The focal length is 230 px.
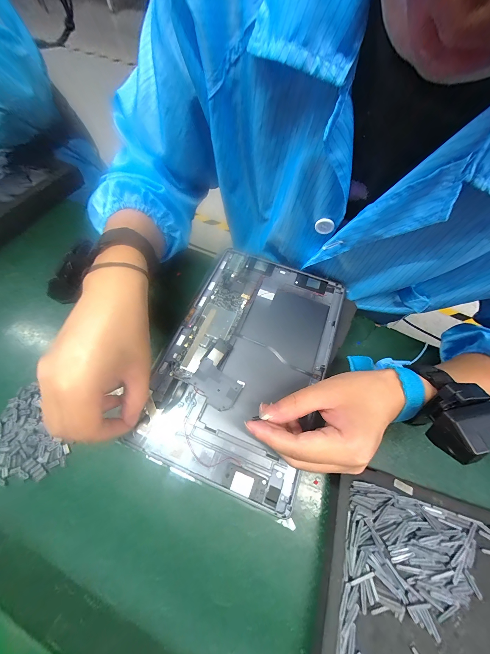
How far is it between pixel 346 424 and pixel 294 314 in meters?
0.147

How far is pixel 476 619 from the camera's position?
180 millimetres

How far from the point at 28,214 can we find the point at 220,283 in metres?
0.317

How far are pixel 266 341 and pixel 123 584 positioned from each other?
9.47 inches

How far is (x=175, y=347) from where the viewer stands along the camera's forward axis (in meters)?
0.255

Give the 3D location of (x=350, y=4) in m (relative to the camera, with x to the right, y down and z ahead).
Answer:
(0.058, -0.177, 0.126)

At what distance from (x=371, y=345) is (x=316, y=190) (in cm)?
19.3

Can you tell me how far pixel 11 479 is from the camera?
215 mm

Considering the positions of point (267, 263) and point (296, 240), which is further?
point (267, 263)

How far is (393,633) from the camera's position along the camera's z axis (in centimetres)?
17.3

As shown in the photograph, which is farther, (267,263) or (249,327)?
(267,263)

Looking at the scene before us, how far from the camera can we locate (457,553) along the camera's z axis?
0.193 m

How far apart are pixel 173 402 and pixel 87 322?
0.109 meters

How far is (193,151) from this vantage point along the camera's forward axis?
25.7 centimetres

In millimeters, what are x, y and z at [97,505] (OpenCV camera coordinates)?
(-134, 162, 209)

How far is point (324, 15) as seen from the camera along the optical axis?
0.430ft

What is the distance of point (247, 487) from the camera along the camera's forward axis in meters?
0.200

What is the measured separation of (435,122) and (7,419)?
0.446m

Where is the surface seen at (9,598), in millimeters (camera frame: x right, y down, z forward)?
(-183, 211, 180)

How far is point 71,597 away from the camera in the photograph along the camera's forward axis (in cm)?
18.3

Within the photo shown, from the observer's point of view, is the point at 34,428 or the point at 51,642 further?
the point at 34,428
